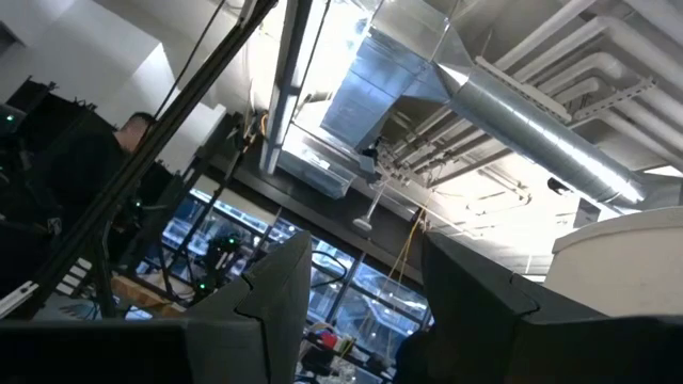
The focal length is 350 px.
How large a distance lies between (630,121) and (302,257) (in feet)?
10.63

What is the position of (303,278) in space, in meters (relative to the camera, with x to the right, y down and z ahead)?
(-0.009, 0.022, 0.088)

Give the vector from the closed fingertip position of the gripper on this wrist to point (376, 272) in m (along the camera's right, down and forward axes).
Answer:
(0.489, 1.108, 4.786)

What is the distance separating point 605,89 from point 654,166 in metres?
0.89

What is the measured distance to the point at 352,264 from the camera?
4.88 meters

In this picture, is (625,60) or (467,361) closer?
(467,361)

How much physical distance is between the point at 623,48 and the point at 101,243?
278.5 cm

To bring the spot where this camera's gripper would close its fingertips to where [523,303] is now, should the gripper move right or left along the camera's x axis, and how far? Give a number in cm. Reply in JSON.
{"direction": "right", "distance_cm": 2.3}

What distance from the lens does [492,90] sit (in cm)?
234.6

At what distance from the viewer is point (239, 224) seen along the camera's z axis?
4659 mm

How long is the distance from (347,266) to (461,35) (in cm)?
327.2

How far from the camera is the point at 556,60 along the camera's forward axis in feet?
7.78

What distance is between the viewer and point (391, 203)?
16.616 ft

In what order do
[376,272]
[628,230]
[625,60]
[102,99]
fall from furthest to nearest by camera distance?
1. [376,272]
2. [102,99]
3. [625,60]
4. [628,230]

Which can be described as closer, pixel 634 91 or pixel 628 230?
pixel 628 230

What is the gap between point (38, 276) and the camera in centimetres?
64.4

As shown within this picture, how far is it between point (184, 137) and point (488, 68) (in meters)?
3.06

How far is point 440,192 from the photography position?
4.51m

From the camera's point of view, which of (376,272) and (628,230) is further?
(376,272)

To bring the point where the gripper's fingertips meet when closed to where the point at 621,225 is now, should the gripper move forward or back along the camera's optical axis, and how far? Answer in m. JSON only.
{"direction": "forward", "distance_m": 0.156}

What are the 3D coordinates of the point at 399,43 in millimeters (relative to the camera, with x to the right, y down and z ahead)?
(393, -994, 2308)

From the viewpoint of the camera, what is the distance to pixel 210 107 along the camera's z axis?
405.8 cm

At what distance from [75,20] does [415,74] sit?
343.9cm

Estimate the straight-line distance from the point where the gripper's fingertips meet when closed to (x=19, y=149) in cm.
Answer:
91.1

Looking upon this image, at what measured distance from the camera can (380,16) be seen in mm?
2299

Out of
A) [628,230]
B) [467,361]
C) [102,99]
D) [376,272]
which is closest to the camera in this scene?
[467,361]

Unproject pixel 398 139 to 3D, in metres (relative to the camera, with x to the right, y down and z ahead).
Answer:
(0.691, -0.635, 4.154)
